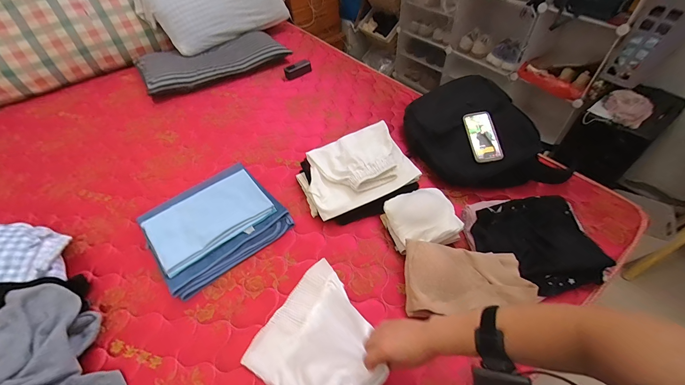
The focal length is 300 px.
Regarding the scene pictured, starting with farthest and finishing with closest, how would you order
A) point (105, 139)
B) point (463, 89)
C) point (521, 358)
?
point (105, 139)
point (463, 89)
point (521, 358)

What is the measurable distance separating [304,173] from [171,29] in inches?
44.62

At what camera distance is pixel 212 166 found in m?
1.078

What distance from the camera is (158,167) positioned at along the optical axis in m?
1.075

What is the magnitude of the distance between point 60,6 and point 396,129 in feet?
5.216

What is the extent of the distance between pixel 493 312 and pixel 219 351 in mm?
572

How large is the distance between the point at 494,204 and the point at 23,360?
1128 mm

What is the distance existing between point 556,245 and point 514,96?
1.396 meters

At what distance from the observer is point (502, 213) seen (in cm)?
79.2

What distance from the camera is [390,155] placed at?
887mm

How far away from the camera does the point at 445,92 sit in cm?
104.1

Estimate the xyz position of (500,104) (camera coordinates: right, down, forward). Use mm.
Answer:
(502, -279, 954)

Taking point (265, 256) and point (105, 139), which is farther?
point (105, 139)

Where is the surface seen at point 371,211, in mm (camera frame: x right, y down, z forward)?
(85, 56, 878)

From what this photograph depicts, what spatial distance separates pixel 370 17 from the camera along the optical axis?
2.087 metres

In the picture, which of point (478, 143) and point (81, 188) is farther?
point (81, 188)

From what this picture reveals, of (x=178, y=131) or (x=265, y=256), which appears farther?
(x=178, y=131)

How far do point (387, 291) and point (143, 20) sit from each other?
1723 mm

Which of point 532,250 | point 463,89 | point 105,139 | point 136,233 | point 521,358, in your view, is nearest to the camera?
point 521,358

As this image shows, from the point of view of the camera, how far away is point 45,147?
119.3 centimetres

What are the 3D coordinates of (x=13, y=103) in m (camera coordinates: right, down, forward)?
(-1.520, -0.411, 1.383)

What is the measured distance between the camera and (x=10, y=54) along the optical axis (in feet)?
4.300

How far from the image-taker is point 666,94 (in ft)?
4.487
